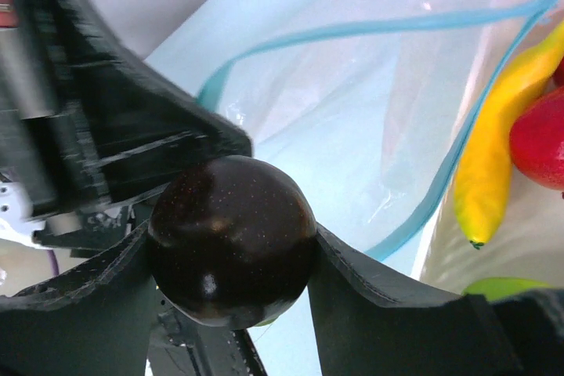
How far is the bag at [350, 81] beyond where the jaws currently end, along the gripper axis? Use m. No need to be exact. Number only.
0.23
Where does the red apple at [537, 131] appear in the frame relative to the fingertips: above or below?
above
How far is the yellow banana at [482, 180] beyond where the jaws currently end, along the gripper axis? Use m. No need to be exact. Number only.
0.08
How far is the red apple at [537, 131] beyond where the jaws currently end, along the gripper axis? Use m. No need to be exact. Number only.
0.09
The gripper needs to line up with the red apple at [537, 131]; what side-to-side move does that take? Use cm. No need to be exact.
right by 20
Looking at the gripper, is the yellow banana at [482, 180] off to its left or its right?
right
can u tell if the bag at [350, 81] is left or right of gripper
right
